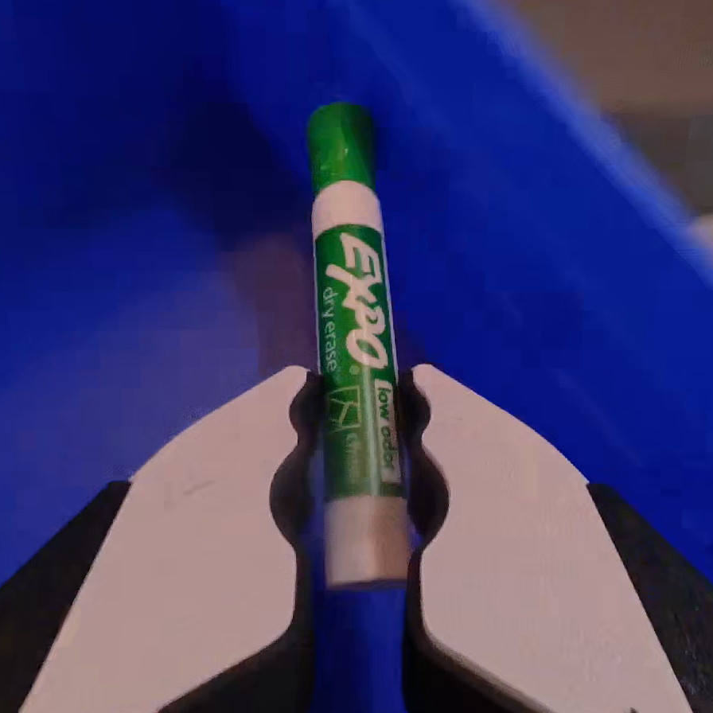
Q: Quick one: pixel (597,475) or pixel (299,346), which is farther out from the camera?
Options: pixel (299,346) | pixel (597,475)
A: pixel (299,346)
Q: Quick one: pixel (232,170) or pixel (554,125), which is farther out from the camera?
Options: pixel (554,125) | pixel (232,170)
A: pixel (232,170)
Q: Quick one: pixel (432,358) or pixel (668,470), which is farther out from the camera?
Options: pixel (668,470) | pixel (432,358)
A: pixel (432,358)
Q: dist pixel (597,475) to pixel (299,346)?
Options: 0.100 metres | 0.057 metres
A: 0.100 metres
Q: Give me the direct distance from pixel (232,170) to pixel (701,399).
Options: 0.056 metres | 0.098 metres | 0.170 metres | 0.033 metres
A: 0.170 metres
